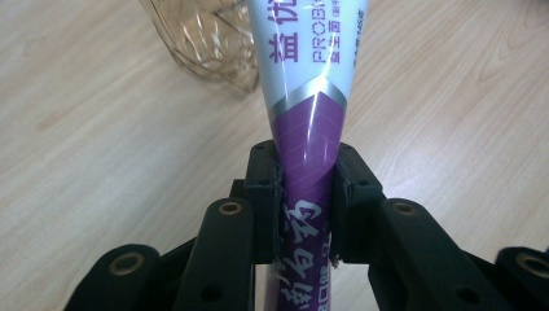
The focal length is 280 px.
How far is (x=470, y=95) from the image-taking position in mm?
245

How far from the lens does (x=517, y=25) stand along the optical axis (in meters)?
0.263

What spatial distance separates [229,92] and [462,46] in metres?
0.215

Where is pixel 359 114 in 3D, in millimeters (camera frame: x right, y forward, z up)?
(70, 232, 34)

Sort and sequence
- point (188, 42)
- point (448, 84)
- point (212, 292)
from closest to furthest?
point (212, 292), point (188, 42), point (448, 84)

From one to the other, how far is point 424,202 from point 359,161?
164 mm

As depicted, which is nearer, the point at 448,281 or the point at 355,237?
the point at 448,281

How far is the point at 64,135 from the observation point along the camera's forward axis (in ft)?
0.693

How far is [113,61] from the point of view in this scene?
0.225 metres

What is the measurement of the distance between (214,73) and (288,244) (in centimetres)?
16.4

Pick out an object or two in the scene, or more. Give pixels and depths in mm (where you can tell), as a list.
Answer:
- tube (310, 122): 83 mm
- clear amber cup (207, 39)

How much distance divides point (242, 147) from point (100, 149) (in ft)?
0.352

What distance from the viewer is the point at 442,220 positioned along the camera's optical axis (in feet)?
0.723

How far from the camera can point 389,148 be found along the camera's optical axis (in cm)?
22.8

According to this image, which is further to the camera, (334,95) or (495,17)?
(495,17)

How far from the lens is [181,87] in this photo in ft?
0.739

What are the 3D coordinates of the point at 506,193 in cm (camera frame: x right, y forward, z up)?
(19.1, 22.9, -3.1)

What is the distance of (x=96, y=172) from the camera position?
0.208 m
